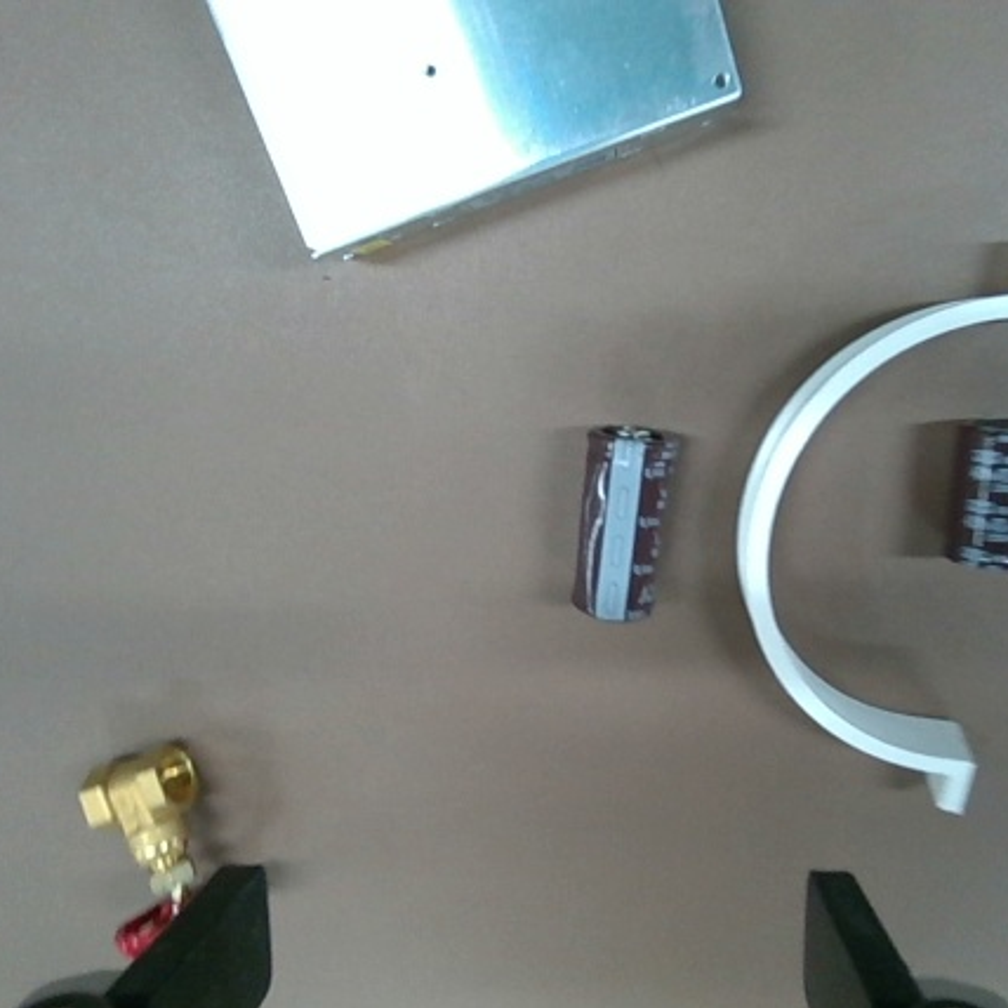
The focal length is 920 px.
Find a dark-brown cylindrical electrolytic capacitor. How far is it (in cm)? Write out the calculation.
Position in the image: (630, 460)
Opposite edges: (581, 518), (661, 528)
Span in pixels = √((661 − 581)² + (528 − 518)²) = 81 px
True span ≈ 2.6 cm
Depth = focal length × true span ÷ span in pixels = 920 × 2.6 ÷ 81 = 29.5 cm
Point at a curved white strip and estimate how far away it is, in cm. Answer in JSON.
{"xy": [919, 743], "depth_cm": 32.9}
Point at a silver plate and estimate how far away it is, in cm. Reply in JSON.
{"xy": [406, 116], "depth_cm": 25.2}
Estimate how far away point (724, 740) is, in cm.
35.3
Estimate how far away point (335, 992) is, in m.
0.40
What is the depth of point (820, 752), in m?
0.35
